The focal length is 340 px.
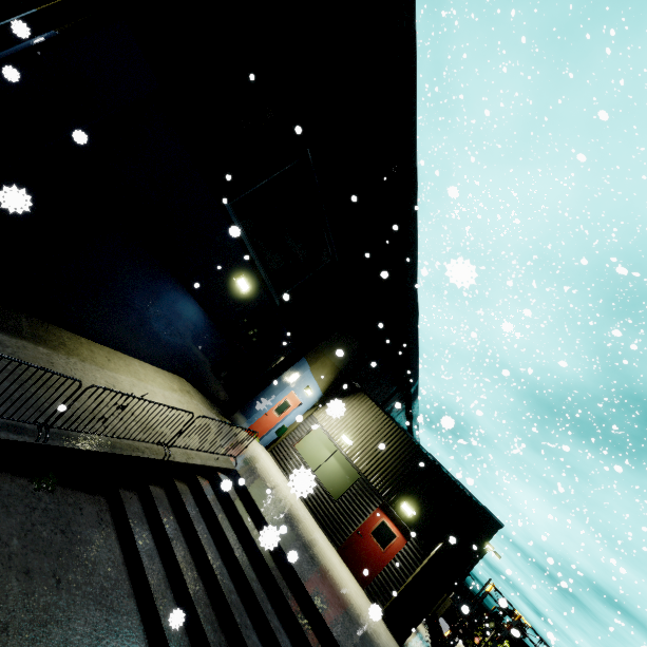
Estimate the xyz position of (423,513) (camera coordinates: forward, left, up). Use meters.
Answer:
(12.59, -3.74, -7.08)

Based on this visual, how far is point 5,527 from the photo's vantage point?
13.1 feet

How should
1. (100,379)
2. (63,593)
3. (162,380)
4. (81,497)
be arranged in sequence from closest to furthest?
(63,593) → (81,497) → (100,379) → (162,380)

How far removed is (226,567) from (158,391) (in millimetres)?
4271

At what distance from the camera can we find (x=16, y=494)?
4.43 m

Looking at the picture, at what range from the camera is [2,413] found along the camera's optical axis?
14.2 feet

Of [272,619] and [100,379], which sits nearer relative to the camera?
[272,619]

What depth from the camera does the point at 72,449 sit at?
5.04 m

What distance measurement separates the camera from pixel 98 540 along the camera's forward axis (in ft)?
16.8

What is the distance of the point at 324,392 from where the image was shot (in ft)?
52.2

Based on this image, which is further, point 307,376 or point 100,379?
point 307,376

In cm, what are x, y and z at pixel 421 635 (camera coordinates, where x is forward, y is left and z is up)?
(1726, -501, -1592)

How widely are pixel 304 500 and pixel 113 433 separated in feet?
33.4

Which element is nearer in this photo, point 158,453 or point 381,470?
point 158,453

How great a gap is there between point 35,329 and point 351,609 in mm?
9745

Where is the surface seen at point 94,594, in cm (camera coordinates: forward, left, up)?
(441, 296, -352)

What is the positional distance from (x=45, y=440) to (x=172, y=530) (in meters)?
2.74

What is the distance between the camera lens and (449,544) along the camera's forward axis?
11.7 meters

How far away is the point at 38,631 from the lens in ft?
11.6

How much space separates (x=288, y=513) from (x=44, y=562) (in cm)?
689

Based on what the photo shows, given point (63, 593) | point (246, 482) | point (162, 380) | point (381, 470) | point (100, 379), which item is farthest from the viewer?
point (381, 470)

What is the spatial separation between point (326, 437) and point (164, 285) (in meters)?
10.1

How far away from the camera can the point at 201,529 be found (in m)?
6.45
